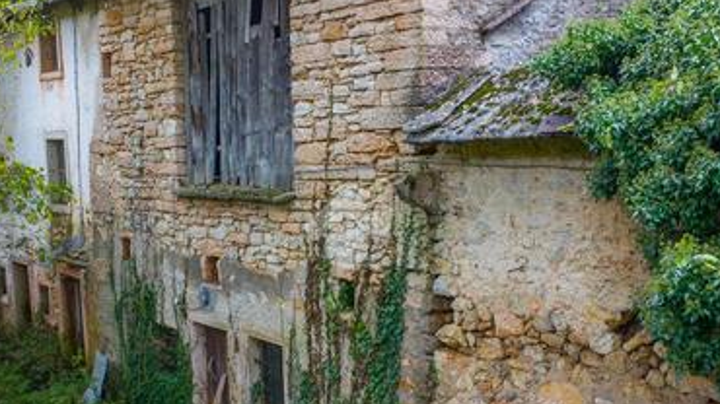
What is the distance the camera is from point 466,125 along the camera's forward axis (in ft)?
19.3

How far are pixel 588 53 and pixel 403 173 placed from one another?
1.74 m

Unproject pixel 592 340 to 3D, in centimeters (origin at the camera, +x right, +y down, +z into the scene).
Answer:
(145, 87, 553)

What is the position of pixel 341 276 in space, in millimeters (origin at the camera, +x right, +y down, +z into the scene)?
(-155, 626, 7366)

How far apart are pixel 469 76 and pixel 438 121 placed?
0.70 meters

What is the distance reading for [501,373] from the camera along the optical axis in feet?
20.4

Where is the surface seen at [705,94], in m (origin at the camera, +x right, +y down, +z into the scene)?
(1.67, -0.52, 4.33)

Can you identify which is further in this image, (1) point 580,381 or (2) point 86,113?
(2) point 86,113

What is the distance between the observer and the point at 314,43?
24.4 ft

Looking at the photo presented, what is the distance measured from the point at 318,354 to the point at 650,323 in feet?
12.3

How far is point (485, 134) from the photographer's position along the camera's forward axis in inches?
220

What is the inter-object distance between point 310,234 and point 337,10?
1898 millimetres

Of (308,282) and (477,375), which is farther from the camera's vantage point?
(308,282)

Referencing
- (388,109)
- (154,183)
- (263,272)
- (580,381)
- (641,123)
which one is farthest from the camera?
(154,183)

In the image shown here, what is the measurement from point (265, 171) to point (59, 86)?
200 inches

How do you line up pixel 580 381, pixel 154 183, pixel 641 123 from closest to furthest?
pixel 641 123
pixel 580 381
pixel 154 183

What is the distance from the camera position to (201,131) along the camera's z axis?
927 centimetres

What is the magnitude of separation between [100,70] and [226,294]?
12.4 feet

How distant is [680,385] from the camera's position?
202 inches

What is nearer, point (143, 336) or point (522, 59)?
point (522, 59)

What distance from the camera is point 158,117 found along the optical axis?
973 cm

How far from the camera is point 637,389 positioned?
17.6 feet

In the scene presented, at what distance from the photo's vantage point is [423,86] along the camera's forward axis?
21.5 feet
